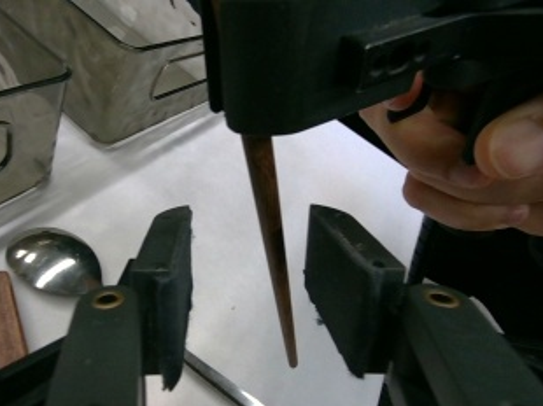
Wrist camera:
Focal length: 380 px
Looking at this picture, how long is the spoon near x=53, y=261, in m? 0.048
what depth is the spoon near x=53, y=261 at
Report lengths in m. 0.197
